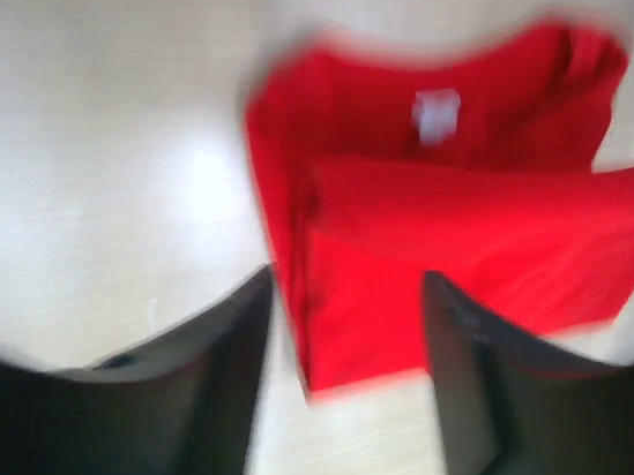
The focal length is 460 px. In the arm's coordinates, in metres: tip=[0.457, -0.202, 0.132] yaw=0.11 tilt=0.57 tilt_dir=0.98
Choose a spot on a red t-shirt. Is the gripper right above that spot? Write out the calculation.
Red t-shirt: pixel (553, 251)
Spot straight below the gripper: (276, 170)
Gap right in the picture ~ 0.189 m
Gap up in the picture ~ -0.082 m
Picture right, in the arm's axes = (cos(yaw), sin(yaw)) = (cos(0.11), sin(0.11)) = (0.994, 0.110)
Picture up, in the arm's axes = (-sin(yaw), cos(yaw)) = (-0.110, 0.994)
Move = gap right * picture right + gap up * picture up = 0.189 * (0.994, 0.110) + (-0.082) * (-0.110, 0.994) = (0.197, -0.061) m
Target = tip + move = (0.457, -0.202) + (0.197, -0.061) = (0.654, -0.263) m
Distance to move = sqrt(0.197**2 + (-0.061)**2) = 0.206 m
Lined up (within 0.02 m)? 0.206 >= 0.02, so no
